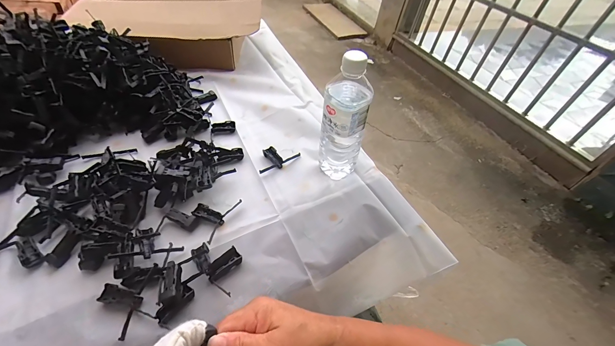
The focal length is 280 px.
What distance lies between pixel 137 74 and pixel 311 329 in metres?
0.579

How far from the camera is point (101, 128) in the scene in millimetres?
508

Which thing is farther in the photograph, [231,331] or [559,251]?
[559,251]

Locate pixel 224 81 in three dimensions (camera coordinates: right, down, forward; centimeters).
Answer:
(-19.8, -21.8, 66.7)

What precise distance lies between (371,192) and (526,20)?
1.571m

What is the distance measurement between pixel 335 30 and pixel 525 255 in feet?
6.646

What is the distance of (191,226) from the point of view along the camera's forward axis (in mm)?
414

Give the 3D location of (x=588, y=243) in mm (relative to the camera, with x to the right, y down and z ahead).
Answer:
(1085, 271, 1078)

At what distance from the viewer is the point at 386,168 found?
4.305 feet

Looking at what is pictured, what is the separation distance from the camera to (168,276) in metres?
0.337

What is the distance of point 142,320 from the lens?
32.8 cm

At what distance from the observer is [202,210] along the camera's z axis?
16.62 inches

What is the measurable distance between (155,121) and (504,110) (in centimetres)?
160.9

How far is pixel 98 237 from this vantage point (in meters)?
0.380

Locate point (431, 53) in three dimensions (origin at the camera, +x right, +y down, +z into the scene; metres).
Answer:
(0.827, -0.795, 1.863)

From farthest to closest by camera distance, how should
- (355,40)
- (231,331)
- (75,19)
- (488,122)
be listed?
(355,40) → (488,122) → (75,19) → (231,331)

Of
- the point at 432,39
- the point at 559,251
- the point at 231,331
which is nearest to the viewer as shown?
the point at 231,331

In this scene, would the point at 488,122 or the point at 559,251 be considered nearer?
the point at 559,251

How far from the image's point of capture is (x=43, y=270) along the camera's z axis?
1.170ft

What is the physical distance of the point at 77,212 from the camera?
1.328 ft

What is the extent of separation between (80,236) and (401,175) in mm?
1155

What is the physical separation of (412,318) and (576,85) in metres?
2.005

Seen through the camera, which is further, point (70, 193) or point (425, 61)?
point (425, 61)
